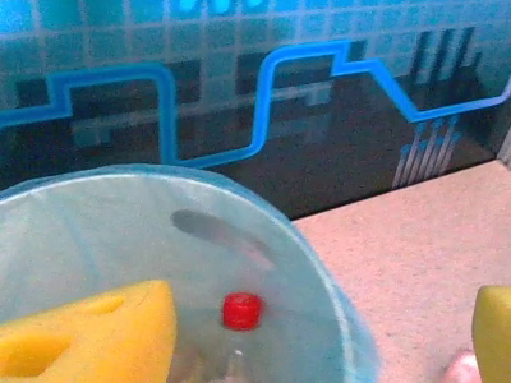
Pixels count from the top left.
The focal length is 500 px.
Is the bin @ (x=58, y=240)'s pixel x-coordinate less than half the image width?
yes
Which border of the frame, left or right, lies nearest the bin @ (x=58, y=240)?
left
